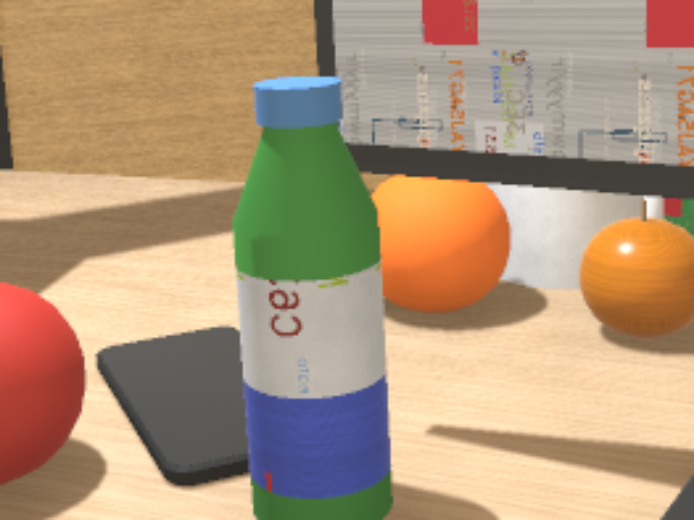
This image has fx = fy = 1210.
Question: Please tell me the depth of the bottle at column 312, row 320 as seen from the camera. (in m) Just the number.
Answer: 0.406

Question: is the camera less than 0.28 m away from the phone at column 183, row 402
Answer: No.

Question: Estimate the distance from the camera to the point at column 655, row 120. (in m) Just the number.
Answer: 0.409

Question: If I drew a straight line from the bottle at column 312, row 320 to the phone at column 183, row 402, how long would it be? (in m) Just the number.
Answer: 0.141

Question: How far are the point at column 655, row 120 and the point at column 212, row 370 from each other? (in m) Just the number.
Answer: 0.246

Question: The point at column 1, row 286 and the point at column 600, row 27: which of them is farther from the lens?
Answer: point at column 1, row 286

